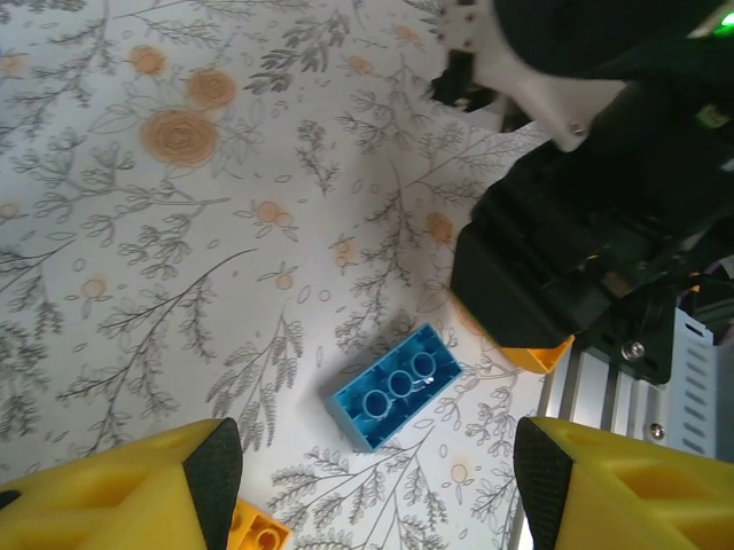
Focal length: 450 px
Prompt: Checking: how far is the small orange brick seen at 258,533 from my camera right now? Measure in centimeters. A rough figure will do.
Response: 18 centimeters.

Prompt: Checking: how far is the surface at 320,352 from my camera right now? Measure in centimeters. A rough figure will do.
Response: 23 centimeters.

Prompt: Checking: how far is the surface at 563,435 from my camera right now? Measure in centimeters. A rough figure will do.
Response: 8 centimeters.

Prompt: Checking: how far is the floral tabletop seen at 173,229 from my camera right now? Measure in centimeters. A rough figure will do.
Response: 23 centimeters.

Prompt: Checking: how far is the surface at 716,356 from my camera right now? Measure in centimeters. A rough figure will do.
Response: 32 centimeters.

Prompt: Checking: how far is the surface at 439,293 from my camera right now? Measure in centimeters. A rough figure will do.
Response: 27 centimeters.

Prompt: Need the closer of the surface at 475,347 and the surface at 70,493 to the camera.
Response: The surface at 70,493.

